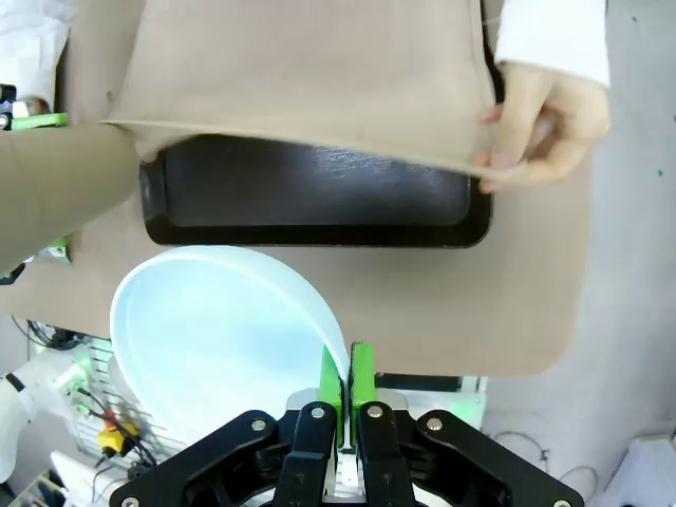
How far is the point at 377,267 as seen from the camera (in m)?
0.415

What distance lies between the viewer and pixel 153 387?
6.62 inches

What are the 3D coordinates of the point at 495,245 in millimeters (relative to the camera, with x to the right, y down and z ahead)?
(166, -17, 386)

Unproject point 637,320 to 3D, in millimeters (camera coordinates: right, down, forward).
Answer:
(1185, 234, 1191)

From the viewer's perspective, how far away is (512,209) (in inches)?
14.68

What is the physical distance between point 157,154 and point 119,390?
51.4 cm

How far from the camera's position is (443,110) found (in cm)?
32.7

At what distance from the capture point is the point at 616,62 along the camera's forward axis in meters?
0.951

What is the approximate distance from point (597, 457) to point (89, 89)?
7.294ft

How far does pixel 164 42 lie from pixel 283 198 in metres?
0.237

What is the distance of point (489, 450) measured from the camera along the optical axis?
0.287 feet

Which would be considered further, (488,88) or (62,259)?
(62,259)

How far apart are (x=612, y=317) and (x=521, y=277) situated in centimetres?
119.9

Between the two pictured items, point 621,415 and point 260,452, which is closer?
point 260,452

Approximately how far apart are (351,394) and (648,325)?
1.655 m

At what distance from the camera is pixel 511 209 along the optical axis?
1.224 feet

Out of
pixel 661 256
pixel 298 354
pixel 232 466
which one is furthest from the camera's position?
pixel 661 256

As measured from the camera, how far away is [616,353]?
4.077 ft

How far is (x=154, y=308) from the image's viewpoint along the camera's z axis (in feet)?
0.516

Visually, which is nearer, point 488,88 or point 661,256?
point 488,88

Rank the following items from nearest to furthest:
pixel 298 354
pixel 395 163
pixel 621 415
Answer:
pixel 298 354, pixel 395 163, pixel 621 415

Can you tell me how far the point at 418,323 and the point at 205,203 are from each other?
28.2cm

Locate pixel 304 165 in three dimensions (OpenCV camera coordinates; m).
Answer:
(-0.037, -0.101, 0.394)
